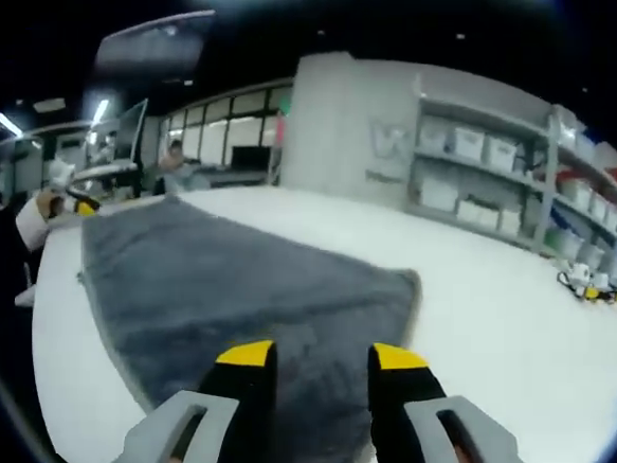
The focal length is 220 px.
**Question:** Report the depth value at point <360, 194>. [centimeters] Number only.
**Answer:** 273.5

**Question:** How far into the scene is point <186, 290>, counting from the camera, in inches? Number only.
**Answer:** 8.3

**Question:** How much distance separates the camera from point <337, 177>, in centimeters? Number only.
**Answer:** 282.7

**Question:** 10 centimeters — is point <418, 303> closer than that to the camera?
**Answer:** No.

